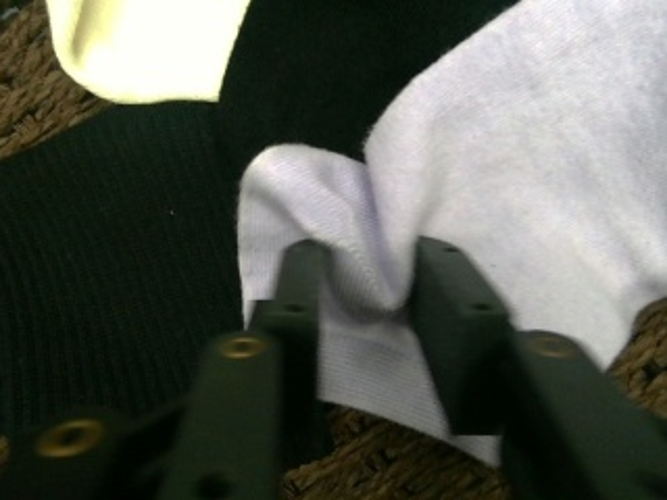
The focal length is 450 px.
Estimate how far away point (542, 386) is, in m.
0.060
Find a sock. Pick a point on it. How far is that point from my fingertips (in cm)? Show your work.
Where the fingertips would meet: pixel (360, 280), depth ≈ 11.4 cm
Sock: pixel (565, 151), depth ≈ 8.7 cm
Ahead = object depth - fingertip depth = 8.7 - 11.4 = -2.7 cm
Right of the fingertips ≈ 3.8 cm
Down from the fingertips ≈ -2.7 cm
Total distance = √(ahead² + right² + down²) = √((-2.7)² + 3.8² + (-2.7)²) = 5.4 cm
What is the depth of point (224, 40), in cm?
11.1
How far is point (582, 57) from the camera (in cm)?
8.1
